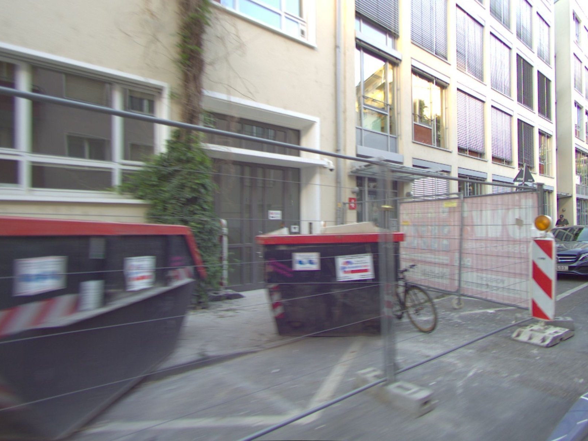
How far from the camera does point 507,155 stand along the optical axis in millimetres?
16901

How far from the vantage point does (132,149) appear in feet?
28.4

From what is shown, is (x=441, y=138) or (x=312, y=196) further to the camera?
(x=441, y=138)

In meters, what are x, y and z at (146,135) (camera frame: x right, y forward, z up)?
(-3.19, 7.92, 1.76)

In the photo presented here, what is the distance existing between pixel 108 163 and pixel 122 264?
381 cm

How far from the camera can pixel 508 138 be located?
16.8 metres

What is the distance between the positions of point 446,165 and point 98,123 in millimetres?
11340

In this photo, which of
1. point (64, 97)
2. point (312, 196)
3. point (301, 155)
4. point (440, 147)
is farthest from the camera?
point (440, 147)

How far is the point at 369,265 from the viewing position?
1037 centimetres

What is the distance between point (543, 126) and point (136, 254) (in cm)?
2321

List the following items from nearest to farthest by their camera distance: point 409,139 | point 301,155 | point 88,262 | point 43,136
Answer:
point 88,262, point 301,155, point 43,136, point 409,139

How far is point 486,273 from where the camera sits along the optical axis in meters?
6.32

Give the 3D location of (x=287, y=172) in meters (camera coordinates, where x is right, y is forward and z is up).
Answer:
(-0.15, 9.09, 1.15)

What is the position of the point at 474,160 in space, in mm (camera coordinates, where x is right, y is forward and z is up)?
(7252, 14489, 2330)

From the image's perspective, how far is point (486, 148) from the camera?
50.4 feet

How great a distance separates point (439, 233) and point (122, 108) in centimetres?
672

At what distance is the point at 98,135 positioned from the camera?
33.8 ft

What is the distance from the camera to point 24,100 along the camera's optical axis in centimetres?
556

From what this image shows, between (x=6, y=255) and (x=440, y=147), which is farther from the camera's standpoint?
(x=440, y=147)

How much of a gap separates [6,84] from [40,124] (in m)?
10.2

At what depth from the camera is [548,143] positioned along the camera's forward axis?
21.3m

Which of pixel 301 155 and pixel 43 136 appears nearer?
pixel 301 155

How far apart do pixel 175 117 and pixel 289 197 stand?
7.09 metres
